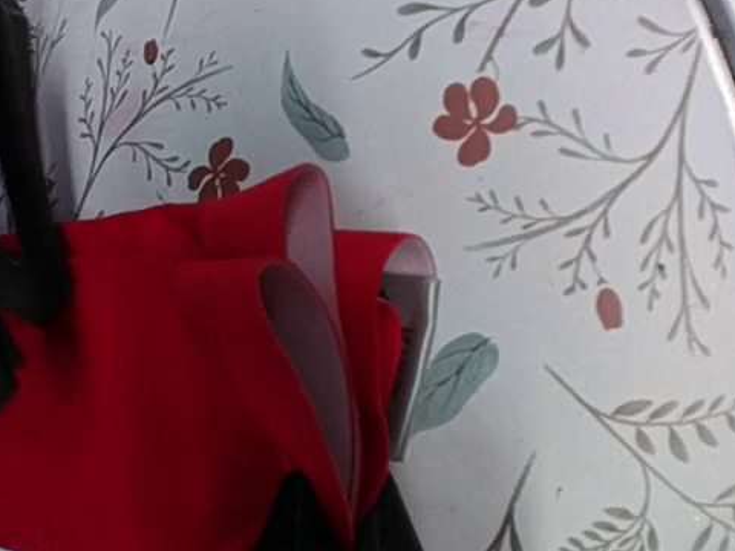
- If the image is split into two equal columns numbered 0 and 1 from the left, which holds the red cloth at (144, 444), column 0 or column 1?
- column 0
- If you cut the photo in half but wanted to keep the part of the red cloth at (144, 444), which half would you throw away, left or right?
- right
